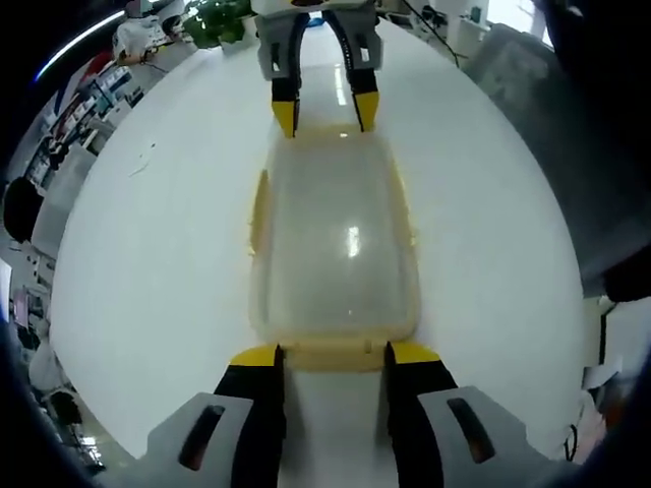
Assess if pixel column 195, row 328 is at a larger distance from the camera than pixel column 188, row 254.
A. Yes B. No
B
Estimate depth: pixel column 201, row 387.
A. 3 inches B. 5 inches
B
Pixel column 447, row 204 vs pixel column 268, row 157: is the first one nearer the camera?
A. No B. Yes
B
